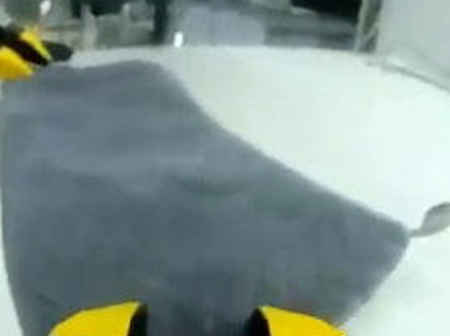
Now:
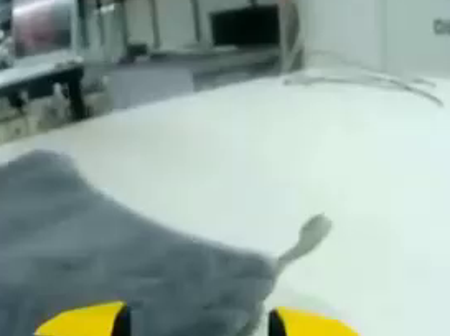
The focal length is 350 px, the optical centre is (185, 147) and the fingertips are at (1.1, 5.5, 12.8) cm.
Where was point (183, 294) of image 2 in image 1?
[324, 241]
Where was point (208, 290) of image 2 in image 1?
[350, 243]
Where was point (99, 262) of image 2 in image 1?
[227, 190]
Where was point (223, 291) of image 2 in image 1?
[365, 247]
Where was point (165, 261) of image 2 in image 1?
[302, 204]
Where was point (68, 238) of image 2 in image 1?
[184, 157]
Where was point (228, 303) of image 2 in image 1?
[370, 261]
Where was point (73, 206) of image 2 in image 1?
[185, 126]
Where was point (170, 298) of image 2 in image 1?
[311, 243]
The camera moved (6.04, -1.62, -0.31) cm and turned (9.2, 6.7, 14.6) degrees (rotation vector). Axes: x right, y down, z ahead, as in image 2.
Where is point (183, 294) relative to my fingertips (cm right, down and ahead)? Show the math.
Same point in image 1: (324, 241)
Lens distortion: too large to triangulate
Depth ≈ 15.1 cm
Right of the camera ≈ -0.1 cm
Down from the camera ≈ 6.7 cm
Offset = (right, down, depth) - fingertips = (-0.1, 6.7, 15.1) - (1.1, 5.5, 12.8) = (-1.2, 1.2, 2.3) cm
Between the fingers? no
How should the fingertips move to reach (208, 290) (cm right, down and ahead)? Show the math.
Same point in image 1: (350, 243)
Lens distortion: too large to triangulate
Depth ≈ 15.0 cm
Right of the camera ≈ 1.0 cm
Down from the camera ≈ 6.5 cm
Offset = (right, down, depth) - fingertips = (1.0, 6.5, 15.0) - (1.1, 5.5, 12.8) = (-0.1, 1.0, 2.2) cm
Between the fingers? no
